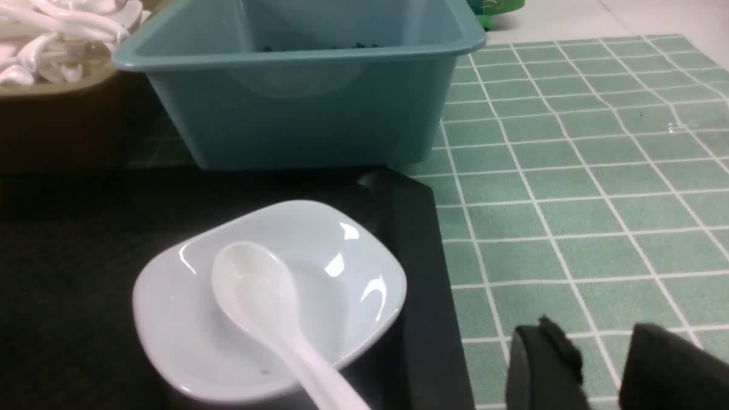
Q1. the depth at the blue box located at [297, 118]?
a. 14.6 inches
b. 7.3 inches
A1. a

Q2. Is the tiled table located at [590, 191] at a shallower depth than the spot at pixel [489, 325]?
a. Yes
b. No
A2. b

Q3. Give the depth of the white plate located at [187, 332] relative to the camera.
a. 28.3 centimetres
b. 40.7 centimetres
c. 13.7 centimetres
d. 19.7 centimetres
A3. a

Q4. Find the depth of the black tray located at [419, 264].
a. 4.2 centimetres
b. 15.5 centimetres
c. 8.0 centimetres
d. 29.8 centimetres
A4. d

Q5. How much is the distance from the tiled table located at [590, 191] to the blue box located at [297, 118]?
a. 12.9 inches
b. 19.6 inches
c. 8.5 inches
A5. c

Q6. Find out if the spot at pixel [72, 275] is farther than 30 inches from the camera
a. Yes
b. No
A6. b

